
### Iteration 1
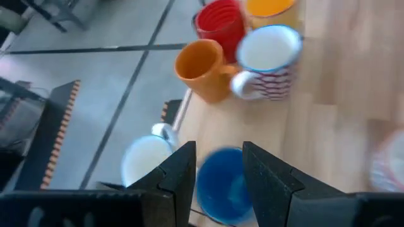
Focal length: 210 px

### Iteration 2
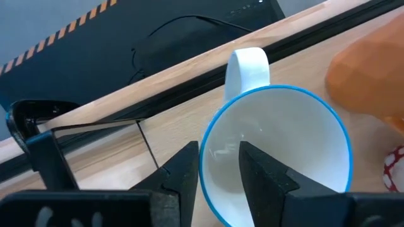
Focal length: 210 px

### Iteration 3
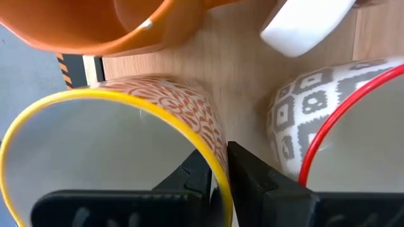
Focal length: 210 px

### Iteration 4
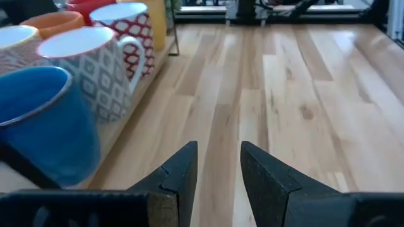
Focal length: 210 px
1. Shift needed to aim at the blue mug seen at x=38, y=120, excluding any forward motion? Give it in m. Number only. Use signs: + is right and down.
(-0.132, -0.001)
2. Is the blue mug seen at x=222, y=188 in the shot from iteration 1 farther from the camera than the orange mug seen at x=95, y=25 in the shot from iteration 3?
Yes.
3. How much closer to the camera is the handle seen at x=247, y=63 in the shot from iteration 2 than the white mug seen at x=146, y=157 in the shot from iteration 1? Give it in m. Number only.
0.168
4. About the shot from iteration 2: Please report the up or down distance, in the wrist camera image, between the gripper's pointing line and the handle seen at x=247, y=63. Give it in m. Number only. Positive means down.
-0.043
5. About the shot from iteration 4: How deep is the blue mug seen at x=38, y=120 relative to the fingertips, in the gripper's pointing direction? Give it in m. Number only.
0.042
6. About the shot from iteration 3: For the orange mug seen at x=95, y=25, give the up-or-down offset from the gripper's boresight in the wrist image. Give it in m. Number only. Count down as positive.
-0.065
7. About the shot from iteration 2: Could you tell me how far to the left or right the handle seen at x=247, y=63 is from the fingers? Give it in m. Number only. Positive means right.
0.016
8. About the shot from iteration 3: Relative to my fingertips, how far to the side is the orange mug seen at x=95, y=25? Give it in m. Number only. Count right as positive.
-0.076
